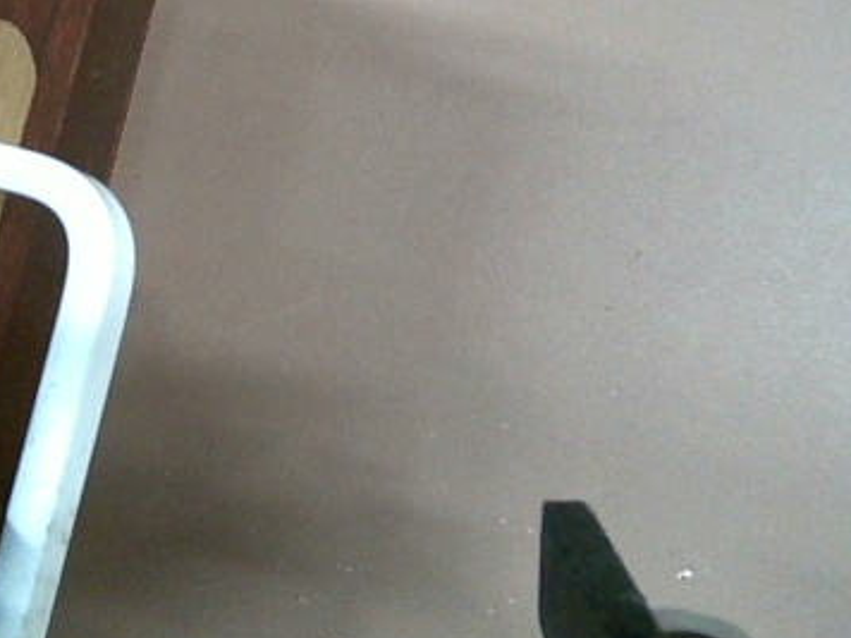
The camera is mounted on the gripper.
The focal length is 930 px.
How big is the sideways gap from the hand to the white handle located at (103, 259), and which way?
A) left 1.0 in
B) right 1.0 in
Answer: A) left 1.0 in
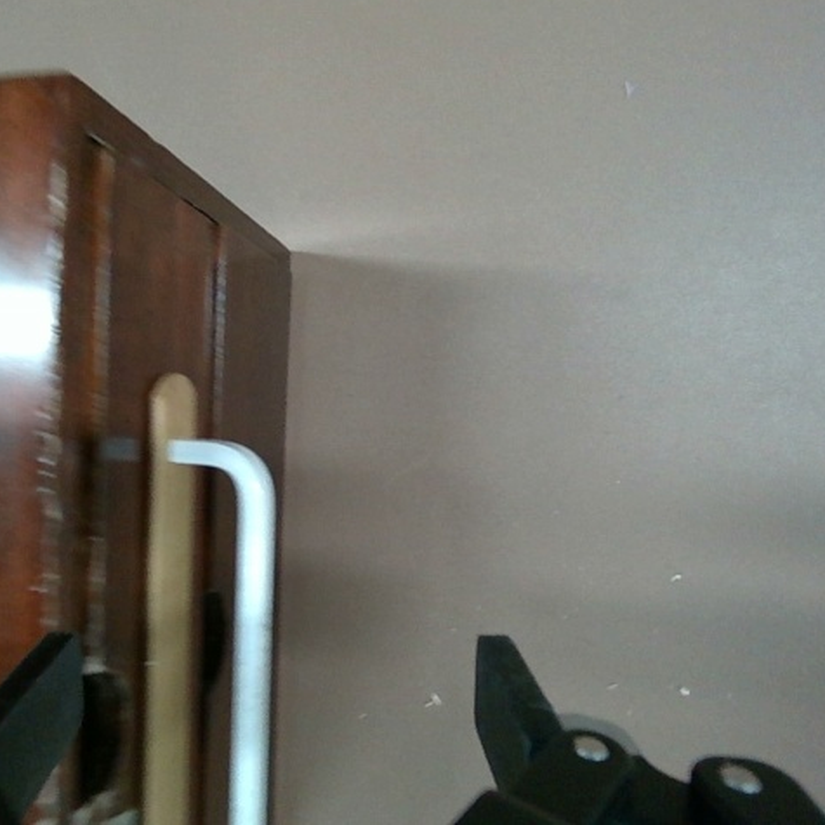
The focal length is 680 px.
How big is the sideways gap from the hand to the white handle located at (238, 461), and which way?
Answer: left 0.6 in
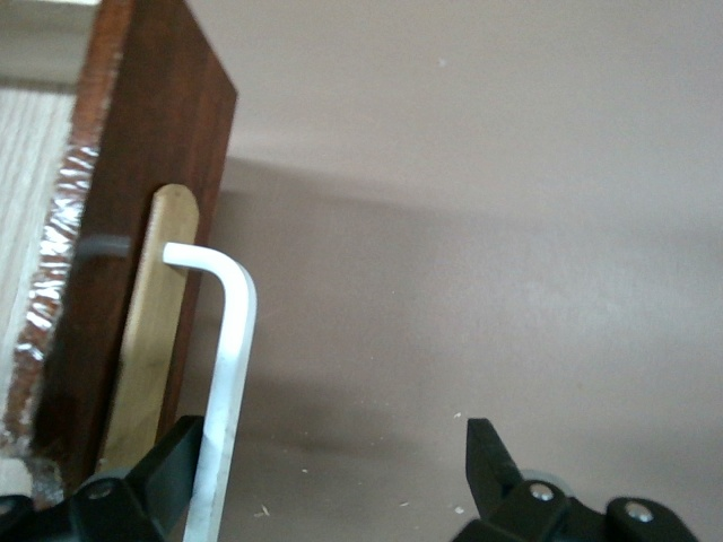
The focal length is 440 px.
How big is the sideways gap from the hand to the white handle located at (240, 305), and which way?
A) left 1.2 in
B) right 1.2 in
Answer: A) left 1.2 in
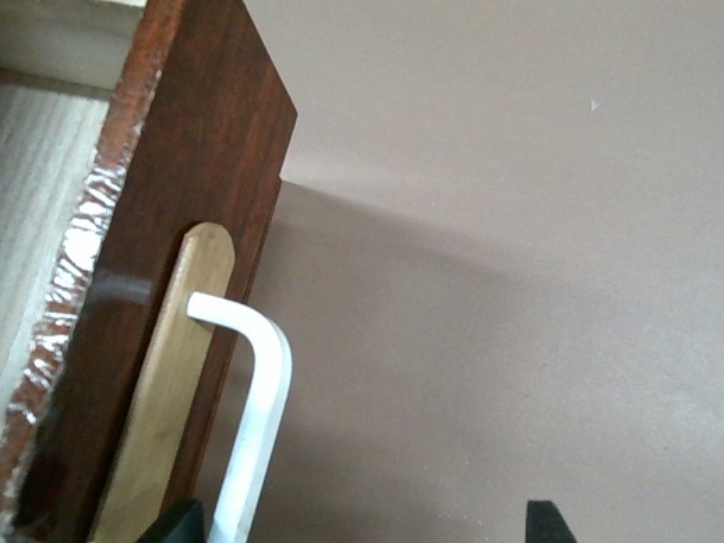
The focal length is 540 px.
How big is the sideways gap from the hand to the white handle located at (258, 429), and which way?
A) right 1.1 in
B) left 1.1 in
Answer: B) left 1.1 in
